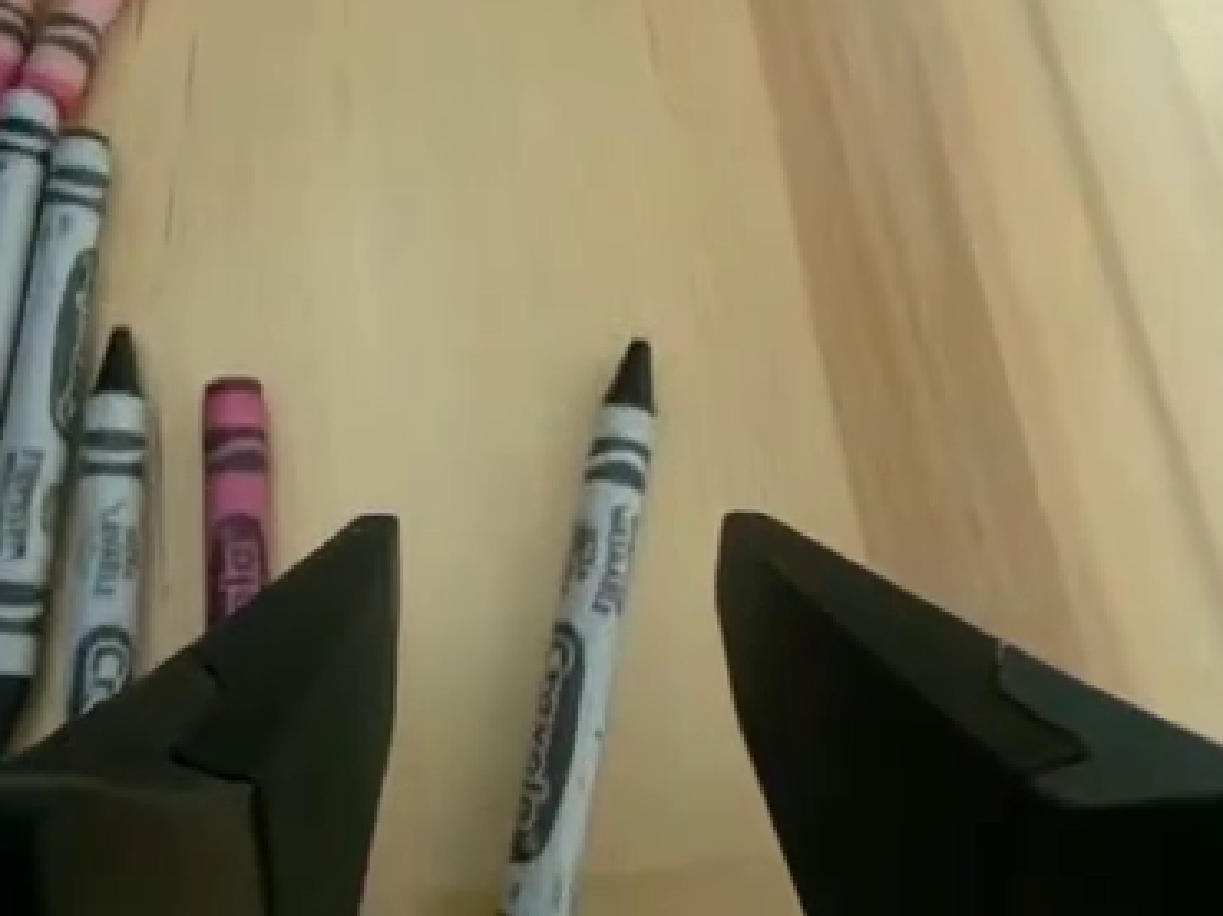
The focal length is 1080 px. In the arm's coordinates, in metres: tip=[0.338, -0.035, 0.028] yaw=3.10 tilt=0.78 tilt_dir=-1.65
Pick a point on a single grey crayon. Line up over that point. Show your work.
Single grey crayon: at (583, 577)
Where the gripper would land: (532, 622)
Error right in the picture ~ 0.007 m
Error up in the picture ~ 0.005 m
Picture right, in the arm's axes = (cos(yaw), sin(yaw)) = (cos(3.10), sin(3.10)) = (-0.999, 0.042)
Picture up, in the arm's axes = (-sin(yaw), cos(yaw)) = (-0.042, -0.999)
Move = error right * picture right + error up * picture up = 0.007 * (-0.999, 0.042) + 0.005 * (-0.042, -0.999) = (-0.007, -0.005) m
Goal = tip + move = (0.338, -0.035) + (-0.007, -0.005) = (0.331, -0.040) m
Distance to move = sqrt((-0.007)**2 + (-0.005)**2) = 0.009 m
Already lined up (within 0.02 m)? 0.009 < 0.02, so yes
